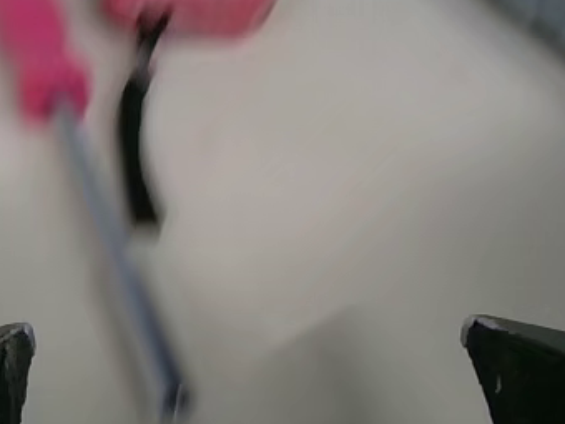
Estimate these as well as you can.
[request] Which one's nearer, point (527, 379) or point (47, 162)? Reply in plain English.
[reply] Closer: point (527, 379)
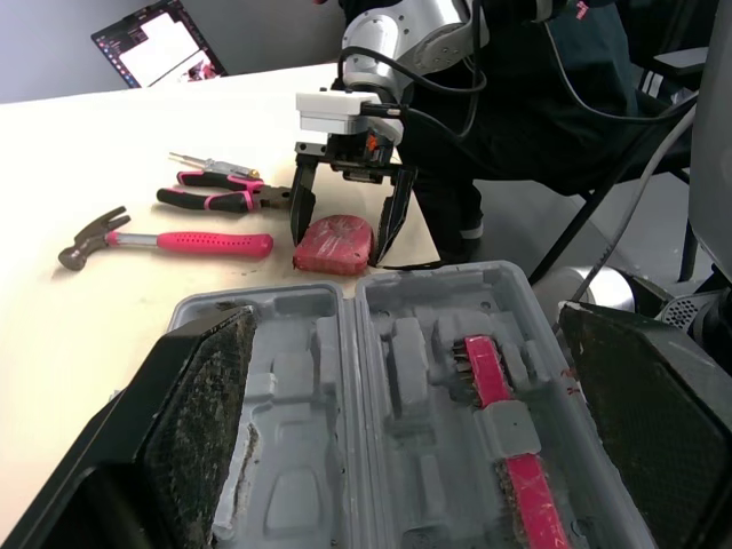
[request] Which one's nearer, point (348, 514) or point (574, 134)? Reply in plain English.
[reply] Closer: point (348, 514)
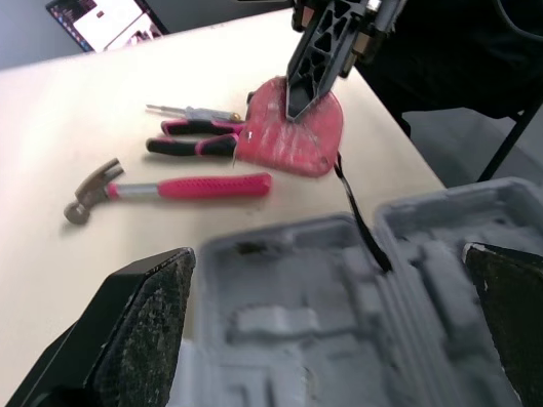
[request] Which one's nearer, point (418, 282) or point (291, 247)? Reply in plain English.
[reply] Closer: point (418, 282)
